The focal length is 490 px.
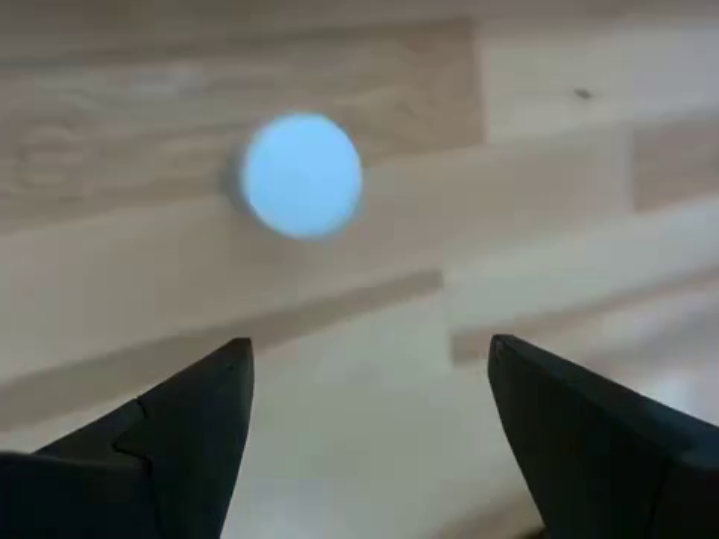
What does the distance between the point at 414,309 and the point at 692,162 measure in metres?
0.160

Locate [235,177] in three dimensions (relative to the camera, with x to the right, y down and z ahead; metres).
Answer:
(-0.041, -0.030, 0.158)

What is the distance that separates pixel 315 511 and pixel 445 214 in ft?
0.423

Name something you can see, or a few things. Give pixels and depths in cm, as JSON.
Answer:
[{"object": "white cap", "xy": [301, 177], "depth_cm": 10.6}]

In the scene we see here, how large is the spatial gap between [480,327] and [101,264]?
0.148 m

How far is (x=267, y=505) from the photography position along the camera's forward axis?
0.183 m

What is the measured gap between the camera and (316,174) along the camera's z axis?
107mm

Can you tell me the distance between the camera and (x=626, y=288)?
0.239m

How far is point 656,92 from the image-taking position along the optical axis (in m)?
0.224

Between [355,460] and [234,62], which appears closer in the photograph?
[234,62]

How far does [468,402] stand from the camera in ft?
0.699

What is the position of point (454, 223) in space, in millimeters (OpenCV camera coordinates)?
(37, -18, 195)

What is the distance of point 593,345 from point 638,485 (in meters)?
0.189

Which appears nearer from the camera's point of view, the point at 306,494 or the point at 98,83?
the point at 98,83

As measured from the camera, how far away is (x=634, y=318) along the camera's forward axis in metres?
0.244

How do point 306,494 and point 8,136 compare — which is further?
point 306,494

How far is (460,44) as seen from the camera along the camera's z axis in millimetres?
182

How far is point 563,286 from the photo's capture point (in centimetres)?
22.3
